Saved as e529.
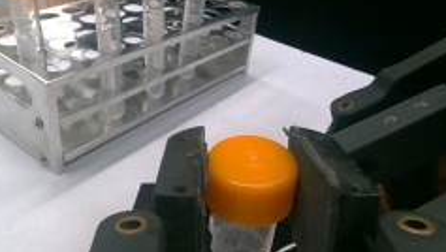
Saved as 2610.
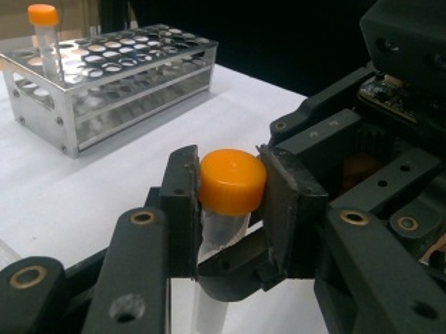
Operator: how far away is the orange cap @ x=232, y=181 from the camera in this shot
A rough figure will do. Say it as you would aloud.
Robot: nine centimetres
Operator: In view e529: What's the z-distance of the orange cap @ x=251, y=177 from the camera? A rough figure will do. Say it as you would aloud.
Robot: nine centimetres
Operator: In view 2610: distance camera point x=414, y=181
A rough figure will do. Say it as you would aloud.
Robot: ten centimetres
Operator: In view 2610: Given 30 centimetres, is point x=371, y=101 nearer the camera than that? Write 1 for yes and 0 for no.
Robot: 1
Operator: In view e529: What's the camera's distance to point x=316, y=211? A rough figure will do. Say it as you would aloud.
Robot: eight centimetres
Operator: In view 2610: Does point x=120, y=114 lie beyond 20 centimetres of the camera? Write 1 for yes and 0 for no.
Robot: 1
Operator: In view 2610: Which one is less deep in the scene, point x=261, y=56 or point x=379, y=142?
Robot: point x=379, y=142
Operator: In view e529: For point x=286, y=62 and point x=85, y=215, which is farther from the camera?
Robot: point x=286, y=62
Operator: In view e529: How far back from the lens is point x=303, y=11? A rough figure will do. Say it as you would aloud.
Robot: one hundred twelve centimetres
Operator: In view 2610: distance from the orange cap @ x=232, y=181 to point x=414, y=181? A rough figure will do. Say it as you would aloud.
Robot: six centimetres
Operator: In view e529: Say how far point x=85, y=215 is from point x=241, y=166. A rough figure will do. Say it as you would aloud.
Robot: nineteen centimetres
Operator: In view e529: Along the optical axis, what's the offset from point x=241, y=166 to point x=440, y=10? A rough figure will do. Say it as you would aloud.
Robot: eighty-one centimetres
